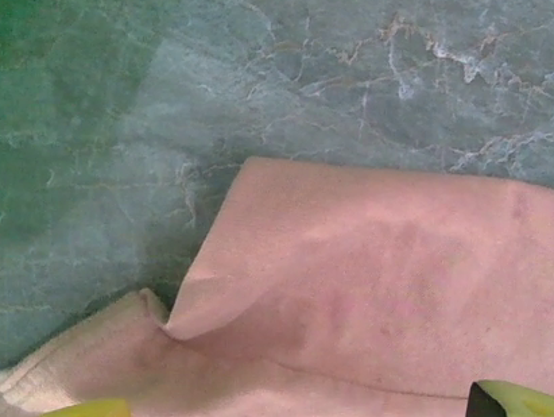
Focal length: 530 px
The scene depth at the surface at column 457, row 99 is 188 millimetres.
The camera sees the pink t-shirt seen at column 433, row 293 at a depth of 193 millimetres.
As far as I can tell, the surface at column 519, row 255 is 195 millimetres from the camera.
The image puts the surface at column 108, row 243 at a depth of 182 millimetres.
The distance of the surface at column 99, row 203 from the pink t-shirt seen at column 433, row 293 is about 123 millimetres.
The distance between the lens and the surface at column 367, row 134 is 187 millimetres.
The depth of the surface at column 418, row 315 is 193 millimetres.
